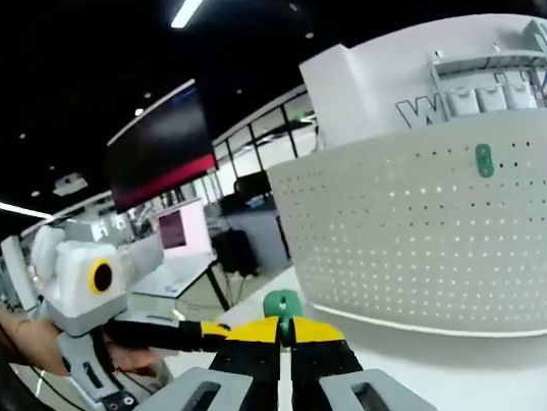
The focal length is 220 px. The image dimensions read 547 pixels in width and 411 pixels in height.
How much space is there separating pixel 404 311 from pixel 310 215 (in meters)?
0.275

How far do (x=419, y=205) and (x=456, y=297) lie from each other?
178 mm

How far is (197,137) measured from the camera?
0.650m

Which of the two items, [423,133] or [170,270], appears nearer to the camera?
[423,133]

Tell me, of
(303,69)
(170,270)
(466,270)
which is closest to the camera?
(466,270)

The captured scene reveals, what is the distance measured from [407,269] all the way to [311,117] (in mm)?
3763

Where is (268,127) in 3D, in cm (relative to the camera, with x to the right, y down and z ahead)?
(-12.0, -164.9, 439.6)

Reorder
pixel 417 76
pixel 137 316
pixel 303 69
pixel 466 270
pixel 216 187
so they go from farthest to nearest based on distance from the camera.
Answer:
1. pixel 216 187
2. pixel 303 69
3. pixel 417 76
4. pixel 466 270
5. pixel 137 316

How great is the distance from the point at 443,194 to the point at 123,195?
3.459 ft

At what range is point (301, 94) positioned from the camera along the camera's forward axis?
358.3 centimetres

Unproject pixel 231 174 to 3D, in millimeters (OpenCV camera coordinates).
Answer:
(-1095, -803, 5559)

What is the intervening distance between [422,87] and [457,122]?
256.0 cm

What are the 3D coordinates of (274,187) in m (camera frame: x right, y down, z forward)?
(0.002, -0.041, 0.482)

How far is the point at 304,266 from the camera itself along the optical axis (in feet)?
1.616

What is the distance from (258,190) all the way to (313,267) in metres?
2.676

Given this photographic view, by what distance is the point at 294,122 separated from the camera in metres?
3.898

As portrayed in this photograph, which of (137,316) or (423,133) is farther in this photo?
(423,133)

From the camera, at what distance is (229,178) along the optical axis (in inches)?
221.13

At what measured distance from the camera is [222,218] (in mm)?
3019

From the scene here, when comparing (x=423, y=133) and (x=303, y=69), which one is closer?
(x=423, y=133)

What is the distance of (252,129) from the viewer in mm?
4722

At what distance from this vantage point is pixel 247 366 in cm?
5.8

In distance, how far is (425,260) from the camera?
27.5 cm
